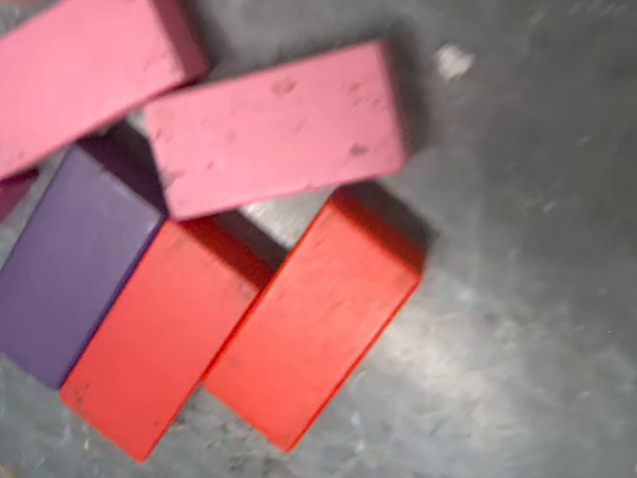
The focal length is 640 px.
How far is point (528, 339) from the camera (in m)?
0.169
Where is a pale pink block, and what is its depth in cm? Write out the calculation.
Position in the image: (297, 128)
Endpoints: (159, 165), (398, 103)
Span in pixels = sqrt((398 - 159)**2 + (165 - 103)**2) = 247 px
Physical span ~ 6.1 cm
Depth = focal length * physical span / span in pixels = 640 * 6.1 / 247 = 15.8 cm
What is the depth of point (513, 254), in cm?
16.6
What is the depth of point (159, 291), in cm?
16.4
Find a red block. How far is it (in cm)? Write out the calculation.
Position in the image: (195, 283)
Endpoints: (97, 427), (228, 234)
Span in pixels = sqrt((228 - 97)**2 + (427 - 234)**2) = 233 px
Physical span ~ 6.1 cm
Depth = focal length * physical span / span in pixels = 640 * 6.1 / 233 = 16.8 cm
